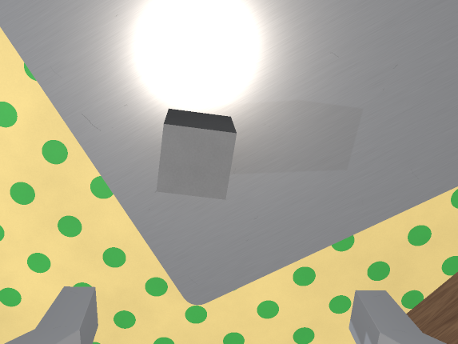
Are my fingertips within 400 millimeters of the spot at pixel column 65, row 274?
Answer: Yes.
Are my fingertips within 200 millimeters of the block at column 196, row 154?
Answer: Yes.
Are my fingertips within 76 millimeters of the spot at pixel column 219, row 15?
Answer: No.
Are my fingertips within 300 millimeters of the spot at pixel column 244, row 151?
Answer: Yes.
